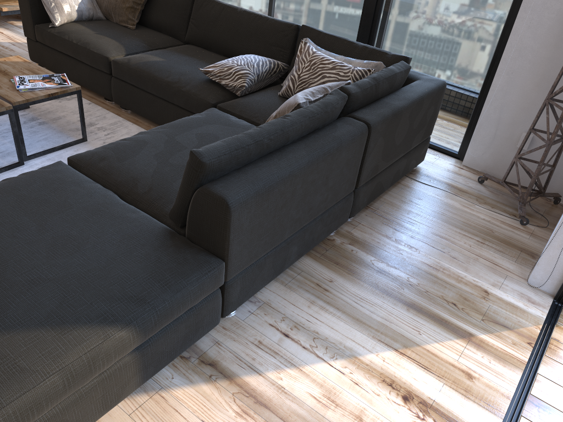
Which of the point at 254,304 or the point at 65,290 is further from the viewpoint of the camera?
the point at 254,304

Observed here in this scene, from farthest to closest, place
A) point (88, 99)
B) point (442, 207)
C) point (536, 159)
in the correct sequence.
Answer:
point (88, 99) > point (536, 159) > point (442, 207)

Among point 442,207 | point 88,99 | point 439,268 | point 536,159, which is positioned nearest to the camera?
point 439,268

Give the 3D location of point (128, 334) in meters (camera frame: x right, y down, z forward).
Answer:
(-0.45, 0.34, 1.44)

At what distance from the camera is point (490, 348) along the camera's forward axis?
199cm

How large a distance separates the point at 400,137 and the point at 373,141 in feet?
1.22

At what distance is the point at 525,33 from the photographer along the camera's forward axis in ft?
9.22

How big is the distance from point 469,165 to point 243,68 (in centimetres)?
165

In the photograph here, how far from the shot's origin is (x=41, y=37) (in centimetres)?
364

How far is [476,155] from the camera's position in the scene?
3272 mm

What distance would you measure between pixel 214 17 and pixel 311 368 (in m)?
2.69

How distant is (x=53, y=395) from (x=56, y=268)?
1.38 ft

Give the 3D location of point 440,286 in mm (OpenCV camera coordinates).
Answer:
(742, 315, 2273)

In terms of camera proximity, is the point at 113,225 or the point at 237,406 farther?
the point at 113,225

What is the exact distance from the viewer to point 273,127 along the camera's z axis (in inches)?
74.0

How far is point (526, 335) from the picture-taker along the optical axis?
6.80 feet

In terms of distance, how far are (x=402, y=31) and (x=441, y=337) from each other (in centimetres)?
221

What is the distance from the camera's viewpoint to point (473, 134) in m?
3.23

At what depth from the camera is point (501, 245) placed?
261 cm

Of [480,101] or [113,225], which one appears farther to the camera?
[480,101]

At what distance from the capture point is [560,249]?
86.9 inches

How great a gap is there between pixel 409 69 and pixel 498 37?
28.3 inches

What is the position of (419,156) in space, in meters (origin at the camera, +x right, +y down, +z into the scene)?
(0.89, -0.40, 3.12)
